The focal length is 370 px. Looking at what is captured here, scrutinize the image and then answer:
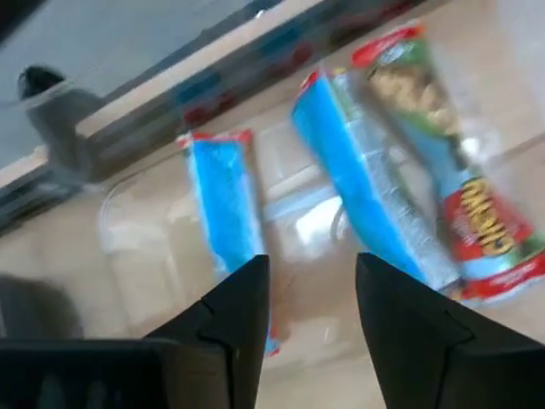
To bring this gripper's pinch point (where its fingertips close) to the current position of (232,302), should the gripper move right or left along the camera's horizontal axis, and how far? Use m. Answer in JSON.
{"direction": "left", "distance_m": 0.021}

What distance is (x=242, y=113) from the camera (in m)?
0.218

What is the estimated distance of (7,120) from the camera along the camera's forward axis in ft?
0.793

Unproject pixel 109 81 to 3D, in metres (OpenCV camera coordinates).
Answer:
(-0.102, -0.078, 0.234)

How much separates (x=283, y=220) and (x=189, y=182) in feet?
0.203

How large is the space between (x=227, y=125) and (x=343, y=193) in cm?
8.4

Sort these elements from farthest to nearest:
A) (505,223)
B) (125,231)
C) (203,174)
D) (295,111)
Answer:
(125,231)
(295,111)
(203,174)
(505,223)

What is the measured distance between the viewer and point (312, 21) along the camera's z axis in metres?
0.196

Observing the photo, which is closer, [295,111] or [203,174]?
[203,174]

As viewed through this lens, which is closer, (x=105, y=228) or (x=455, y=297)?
(x=455, y=297)

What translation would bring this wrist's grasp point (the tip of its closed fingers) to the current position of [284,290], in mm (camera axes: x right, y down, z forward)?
(-7, 26, 90)

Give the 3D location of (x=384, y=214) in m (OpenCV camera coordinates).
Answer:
(0.050, 0.004, 0.163)

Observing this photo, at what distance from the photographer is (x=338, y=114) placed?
0.590 feet

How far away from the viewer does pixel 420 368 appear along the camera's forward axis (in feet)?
0.217

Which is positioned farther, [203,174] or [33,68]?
[33,68]

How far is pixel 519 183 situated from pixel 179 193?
0.599ft

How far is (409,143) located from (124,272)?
17.7 centimetres

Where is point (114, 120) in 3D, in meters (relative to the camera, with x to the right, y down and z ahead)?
(-0.091, -0.048, 0.213)

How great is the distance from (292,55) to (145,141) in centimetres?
9.9

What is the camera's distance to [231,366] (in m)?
0.061

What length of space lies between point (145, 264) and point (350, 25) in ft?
0.586

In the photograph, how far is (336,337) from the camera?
189 millimetres

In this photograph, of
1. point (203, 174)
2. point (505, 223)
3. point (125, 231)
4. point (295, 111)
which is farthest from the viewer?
point (125, 231)

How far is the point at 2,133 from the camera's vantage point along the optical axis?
0.240m

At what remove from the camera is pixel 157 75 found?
0.219 meters

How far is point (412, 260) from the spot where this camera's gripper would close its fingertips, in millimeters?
65

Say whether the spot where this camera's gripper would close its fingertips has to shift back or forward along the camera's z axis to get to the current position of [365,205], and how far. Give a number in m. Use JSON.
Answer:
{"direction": "forward", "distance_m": 0.060}
